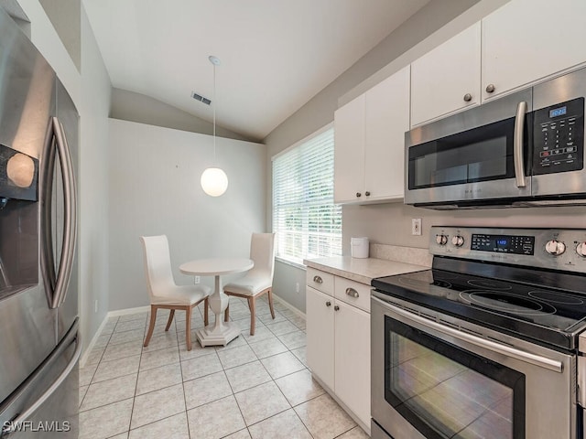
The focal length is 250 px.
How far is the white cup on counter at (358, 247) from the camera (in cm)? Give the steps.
Edge pixels: (360, 237), (360, 258)
Actual size ≈ 17.2 cm
Size in the image = 258 - 237 = 21 px
Depth = focal length × actual size / size in the image = 250 × 17.2 / 21 = 204.8 cm
